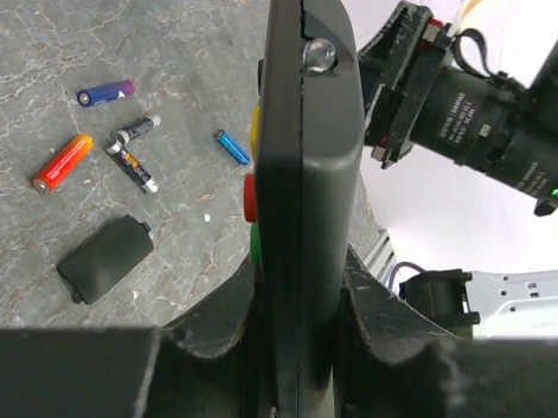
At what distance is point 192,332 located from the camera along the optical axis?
0.07 m

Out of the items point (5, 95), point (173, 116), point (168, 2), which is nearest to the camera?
point (5, 95)

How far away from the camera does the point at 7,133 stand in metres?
0.24

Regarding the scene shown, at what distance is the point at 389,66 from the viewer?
0.26 m

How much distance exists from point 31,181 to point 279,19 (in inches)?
8.45

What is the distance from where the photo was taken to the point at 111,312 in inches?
10.75

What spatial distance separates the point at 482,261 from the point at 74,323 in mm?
712

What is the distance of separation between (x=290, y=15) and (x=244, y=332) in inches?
1.98

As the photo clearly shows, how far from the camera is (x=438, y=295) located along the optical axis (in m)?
0.49

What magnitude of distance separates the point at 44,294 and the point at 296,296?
0.21 metres

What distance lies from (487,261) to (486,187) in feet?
0.43

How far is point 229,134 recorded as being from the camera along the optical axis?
0.43m

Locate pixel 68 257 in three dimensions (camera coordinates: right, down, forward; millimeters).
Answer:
(-111, 25, 253)

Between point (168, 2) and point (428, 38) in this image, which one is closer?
point (428, 38)

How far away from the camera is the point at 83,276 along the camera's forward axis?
25.5 cm

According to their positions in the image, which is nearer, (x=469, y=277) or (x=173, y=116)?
(x=173, y=116)

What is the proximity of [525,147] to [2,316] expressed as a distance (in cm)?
28.7

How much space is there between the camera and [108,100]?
0.977 ft

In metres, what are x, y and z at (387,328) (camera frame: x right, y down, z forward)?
(0.017, 0.019, 0.072)

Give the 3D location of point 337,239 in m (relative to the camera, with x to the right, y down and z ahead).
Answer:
(0.009, 0.004, 0.067)

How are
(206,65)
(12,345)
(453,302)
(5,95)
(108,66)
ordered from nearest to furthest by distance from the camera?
(12,345) → (5,95) → (108,66) → (206,65) → (453,302)

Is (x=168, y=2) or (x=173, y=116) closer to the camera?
(x=173, y=116)

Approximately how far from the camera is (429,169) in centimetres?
78.5
